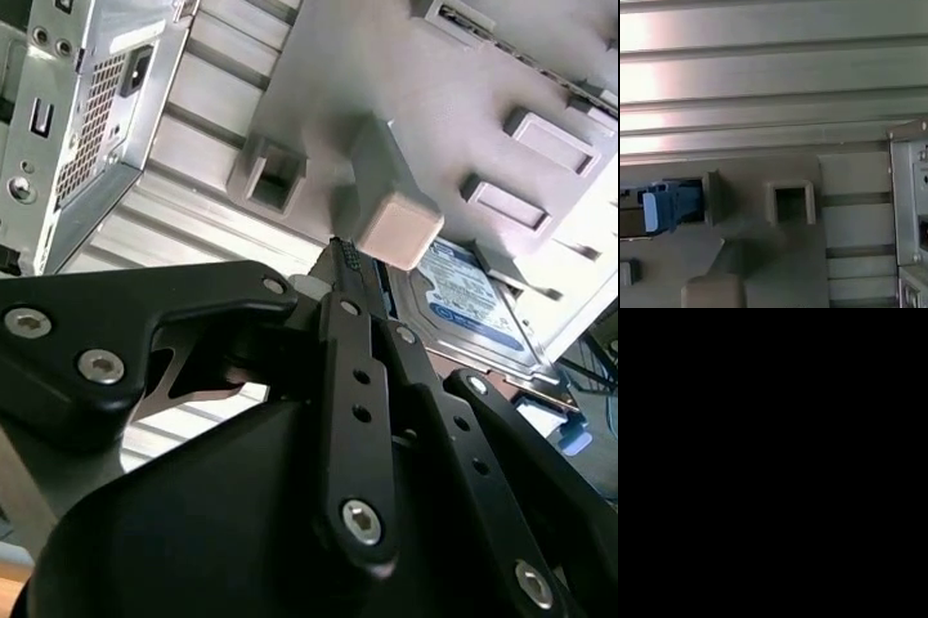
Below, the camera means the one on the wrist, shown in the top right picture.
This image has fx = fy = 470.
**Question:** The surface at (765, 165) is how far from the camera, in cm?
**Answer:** Approximately 35.2 centimetres.

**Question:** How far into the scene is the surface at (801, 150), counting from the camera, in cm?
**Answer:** It's roughly 35.8 centimetres from the lens.

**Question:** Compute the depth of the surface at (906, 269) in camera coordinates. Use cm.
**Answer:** Roughly 33.3 centimetres from the viewpoint.

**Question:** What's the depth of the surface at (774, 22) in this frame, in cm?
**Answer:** Close to 36.0 centimetres.

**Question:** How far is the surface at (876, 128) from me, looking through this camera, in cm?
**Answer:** Approximately 35.9 centimetres.

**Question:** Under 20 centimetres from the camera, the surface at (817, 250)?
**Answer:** No.

